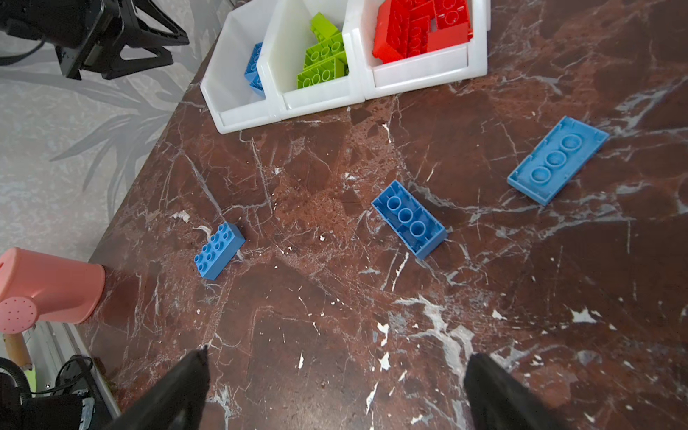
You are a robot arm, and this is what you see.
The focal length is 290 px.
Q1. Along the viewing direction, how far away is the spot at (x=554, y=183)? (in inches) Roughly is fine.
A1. about 9 inches

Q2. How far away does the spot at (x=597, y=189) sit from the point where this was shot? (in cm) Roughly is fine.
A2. about 22 centimetres

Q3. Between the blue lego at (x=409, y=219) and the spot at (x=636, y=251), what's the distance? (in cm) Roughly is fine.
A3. about 15 centimetres

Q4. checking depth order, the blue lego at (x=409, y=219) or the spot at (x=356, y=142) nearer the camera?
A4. the blue lego at (x=409, y=219)

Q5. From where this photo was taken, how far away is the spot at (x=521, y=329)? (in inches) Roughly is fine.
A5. about 8 inches

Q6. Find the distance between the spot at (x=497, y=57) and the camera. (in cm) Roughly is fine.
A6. about 29 centimetres

